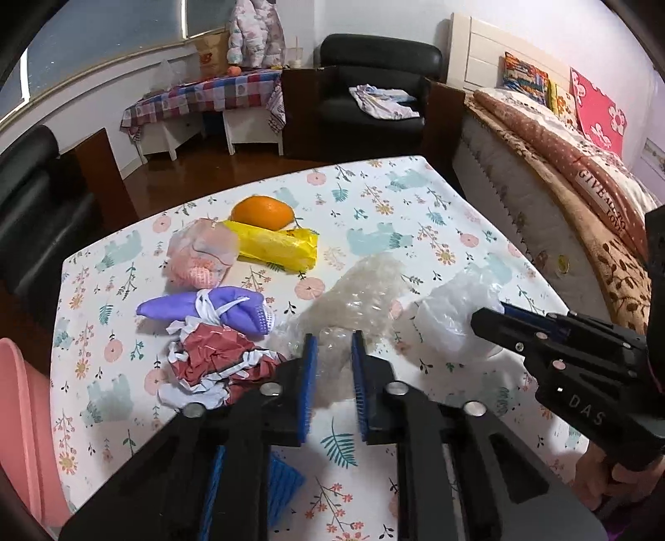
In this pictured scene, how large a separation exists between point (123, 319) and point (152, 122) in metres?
1.87

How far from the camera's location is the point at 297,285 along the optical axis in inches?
7.79

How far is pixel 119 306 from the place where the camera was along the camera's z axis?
17.1 cm

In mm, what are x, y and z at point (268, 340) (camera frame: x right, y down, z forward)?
(-44, 45, 166)

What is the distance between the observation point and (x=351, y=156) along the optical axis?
4.062 feet

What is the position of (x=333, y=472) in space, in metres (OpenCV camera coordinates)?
(0.000, 0.112, 0.113)

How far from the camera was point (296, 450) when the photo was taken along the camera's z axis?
121 millimetres

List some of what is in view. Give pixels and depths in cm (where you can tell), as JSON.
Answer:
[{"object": "bubble wrap", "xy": [357, 300], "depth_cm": 13.9}, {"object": "pink bin", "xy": [25, 416]}]

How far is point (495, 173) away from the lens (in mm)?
713

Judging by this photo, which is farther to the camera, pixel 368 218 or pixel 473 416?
pixel 368 218

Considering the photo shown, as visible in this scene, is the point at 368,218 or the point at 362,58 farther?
the point at 362,58

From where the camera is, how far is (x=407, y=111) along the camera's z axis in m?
1.01

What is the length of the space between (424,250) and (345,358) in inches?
5.67

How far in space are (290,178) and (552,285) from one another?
1.851 ft

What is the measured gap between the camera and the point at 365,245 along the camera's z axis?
228 millimetres

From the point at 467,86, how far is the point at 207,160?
180.3 cm

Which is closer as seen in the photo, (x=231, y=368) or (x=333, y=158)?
(x=231, y=368)

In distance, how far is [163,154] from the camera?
5.086 feet
